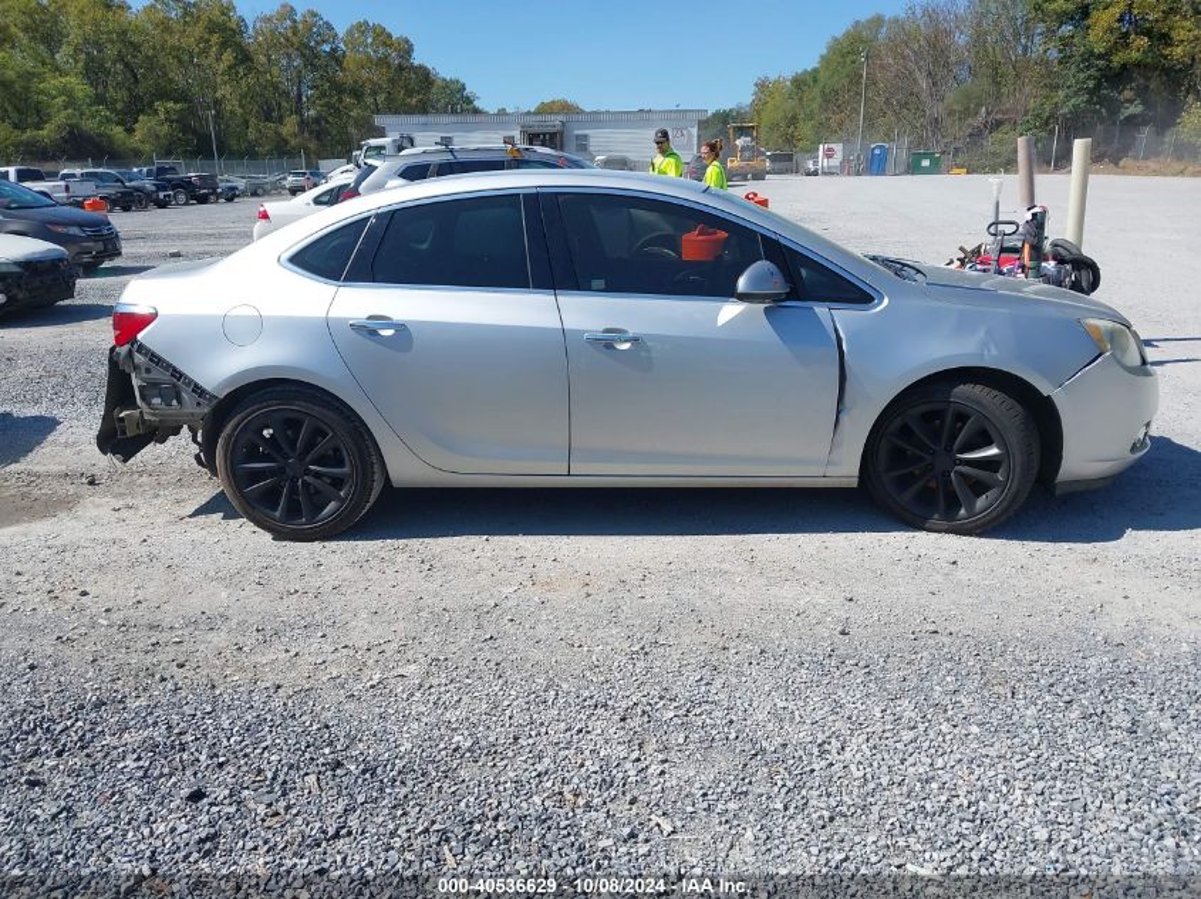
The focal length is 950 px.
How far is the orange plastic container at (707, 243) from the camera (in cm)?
444.1
